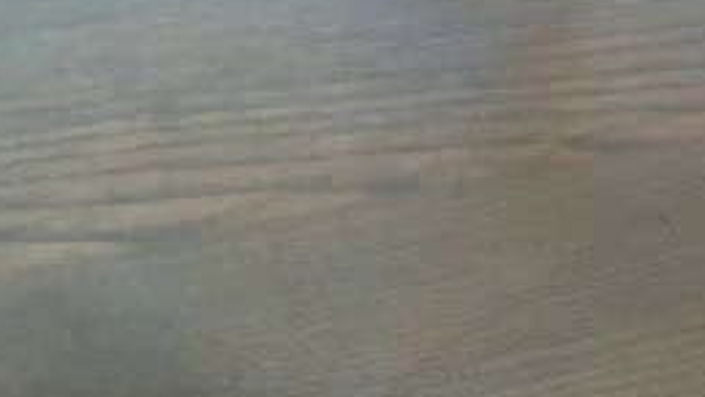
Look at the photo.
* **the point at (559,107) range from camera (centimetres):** 35.6
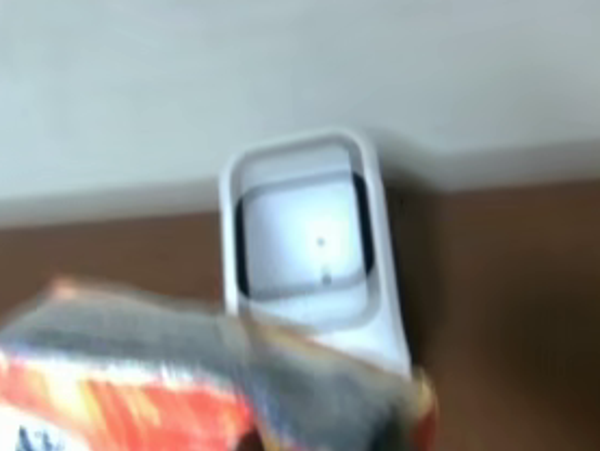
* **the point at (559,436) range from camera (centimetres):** 33.6
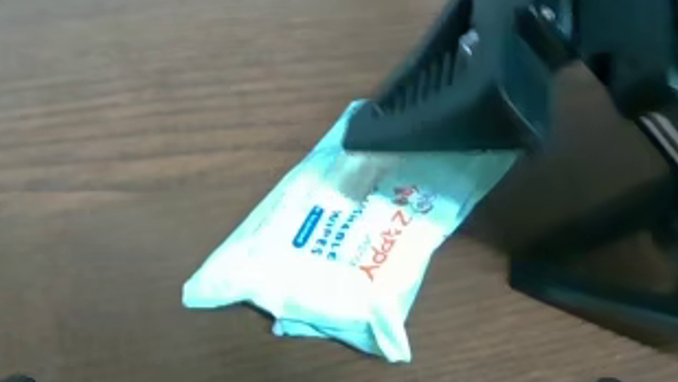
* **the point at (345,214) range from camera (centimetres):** 25.5
